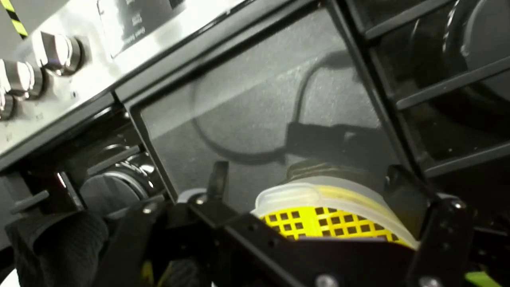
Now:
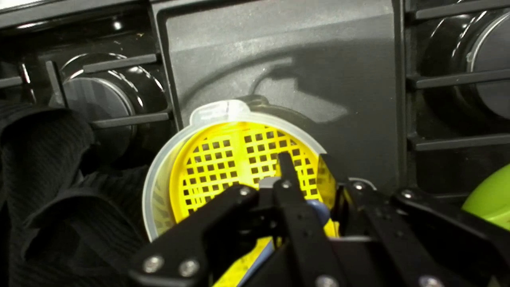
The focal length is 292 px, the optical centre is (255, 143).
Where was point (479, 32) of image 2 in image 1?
[465, 20]
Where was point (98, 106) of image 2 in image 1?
[114, 197]
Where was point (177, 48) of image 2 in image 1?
[155, 134]
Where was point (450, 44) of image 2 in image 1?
[437, 42]
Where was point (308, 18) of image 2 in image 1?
[262, 70]
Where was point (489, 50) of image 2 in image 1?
[485, 37]
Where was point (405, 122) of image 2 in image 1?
[403, 149]
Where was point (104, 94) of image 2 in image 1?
[116, 186]
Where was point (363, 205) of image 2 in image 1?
on the gripper
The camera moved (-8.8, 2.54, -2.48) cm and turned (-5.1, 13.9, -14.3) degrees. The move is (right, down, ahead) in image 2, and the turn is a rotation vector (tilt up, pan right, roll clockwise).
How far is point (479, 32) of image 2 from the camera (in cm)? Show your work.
Match in image 1: (465, 20)
Lens distortion: small
Without the rotation = (465, 20) rotated by (5.1, -13.9, 14.3) degrees = (400, 50)
Disparity in x = 400 - 479 = -79 px
Pixels from centre = 400 - 255 = 145 px
Depth = (focal length * move right - pixels from centre * move ahead) / disparity = (292 * (-8.8) - 145 * (-2.48)) / (-79) = (-2569.6 - (-359.6)) / (-79) = -2210 / (-79) = 28.0 cm
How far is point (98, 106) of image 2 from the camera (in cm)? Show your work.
Match in image 1: (114, 197)
Lens distortion: small
Without the rotation = (114, 197) rotated by (5.1, -13.9, 14.3) degrees = (7, 126)
Disparity in x = 7 - 98 = -91 px
Pixels from centre = 7 - 255 = -248 px
Depth = (focal length * move right - pixels from centre * move ahead) / disparity = (292 * (-8.8) - (-248) * (-2.48)) / (-91) = (-2569.6 - 615.04) / (-91) = -3184.64 / (-91) = 35.0 cm
